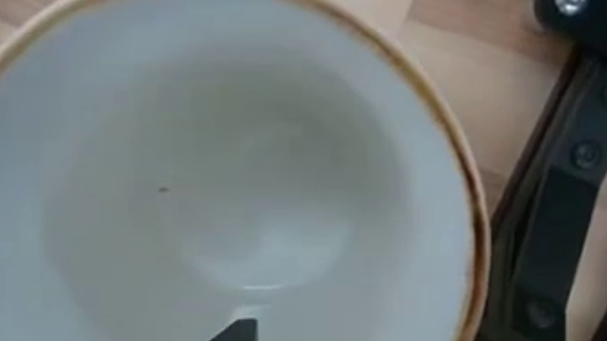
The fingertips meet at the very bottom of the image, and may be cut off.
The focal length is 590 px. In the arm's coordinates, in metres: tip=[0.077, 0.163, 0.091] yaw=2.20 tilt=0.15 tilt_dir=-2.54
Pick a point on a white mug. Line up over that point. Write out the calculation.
White mug: at (203, 226)
Where the gripper would land: (333, 232)
Gap right in the image ~ -0.038 m
Gap up in the image ~ 0.010 m
Image right, in the arm's axes = (cos(yaw), sin(yaw)) = (cos(2.20), sin(2.20)) = (-0.589, 0.808)
Image up, in the arm's axes = (-sin(yaw), cos(yaw)) = (-0.808, -0.589)
Move = gap right * image right + gap up * image up = -0.038 * (-0.589, 0.808) + 0.010 * (-0.808, -0.589) = (0.014, -0.037) m
New position = tip + move = (0.077, 0.163) + (0.014, -0.037) = (0.091, 0.126) m
Length of the move = sqrt(0.014**2 + (-0.037)**2) = 0.040 m
Lined up before moving (within 0.02 m)? 0.040 >= 0.02, so no
